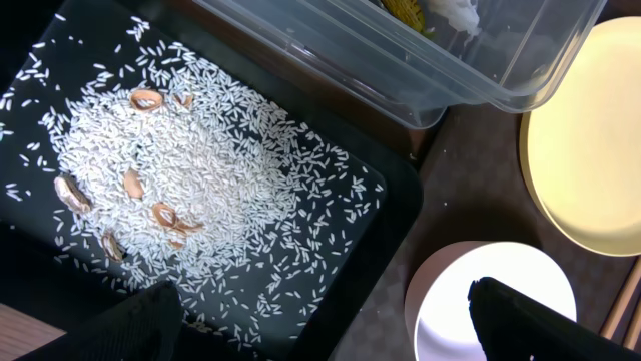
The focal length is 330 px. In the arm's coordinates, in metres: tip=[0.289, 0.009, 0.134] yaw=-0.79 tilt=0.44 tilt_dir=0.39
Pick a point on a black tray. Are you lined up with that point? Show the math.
Black tray: at (377, 245)
Where the gripper would land: (286, 217)
Error right in the image ≈ 0.064 m
Error up in the image ≈ -0.020 m
Image right, in the arm's axes = (cos(yaw), sin(yaw)) = (cos(-0.79), sin(-0.79)) = (0.704, -0.710)
Image up, in the arm's axes = (-sin(yaw), cos(yaw)) = (0.710, 0.704)
Move = error right × image right + error up × image up = 0.064 × (0.704, -0.710) + (-0.020) × (0.710, 0.704) = (0.031, -0.060) m
Goal = tip + move = (0.289, 0.009) + (0.031, -0.060) = (0.320, -0.051) m
Length of the move = √(0.031² + (-0.060)²) = 0.068 m
Lined up (within 0.02 m)? 0.068 ≥ 0.02, so no
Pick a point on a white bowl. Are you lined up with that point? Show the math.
White bowl: at (524, 264)
Where the gripper would land: (286, 217)
Error right in the image ≈ 0.168 m
Error up in the image ≈ -0.032 m
Image right, in the arm's axes = (cos(yaw), sin(yaw)) = (cos(-0.79), sin(-0.79)) = (0.704, -0.710)
Image up, in the arm's axes = (-sin(yaw), cos(yaw)) = (0.710, 0.704)
Move = error right × image right + error up × image up = 0.168 × (0.704, -0.710) + (-0.032) × (0.710, 0.704) = (0.096, -0.142) m
Goal = tip + move = (0.289, 0.009) + (0.096, -0.142) = (0.385, -0.133) m
Length of the move = √(0.096² + (-0.142)²) = 0.171 m
Lined up (within 0.02 m)? 0.171 ≥ 0.02, so no
